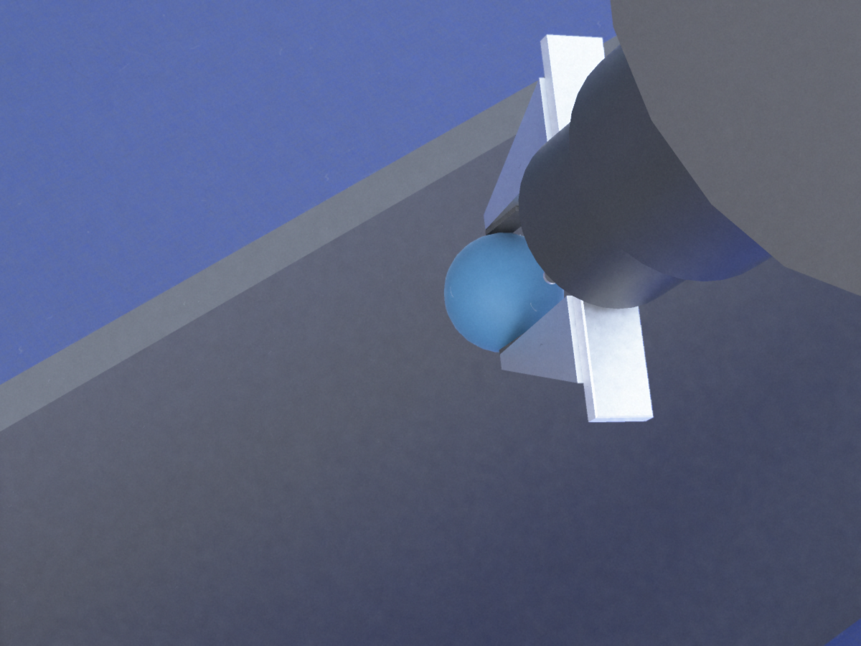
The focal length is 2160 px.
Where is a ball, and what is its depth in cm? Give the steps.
Position in the image: (497, 291)
Edges: (464, 248), (526, 330)
Apparent size = √((526 − 464)² + (330 − 248)²) = 103 px
Physical size ≈ 3.4 cm
Distance = focal length × physical size / apparent size = 2160 × 3.4 / 103 = 71.3 cm
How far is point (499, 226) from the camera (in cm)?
71.3
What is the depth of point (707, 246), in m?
0.568
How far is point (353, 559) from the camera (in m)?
1.111
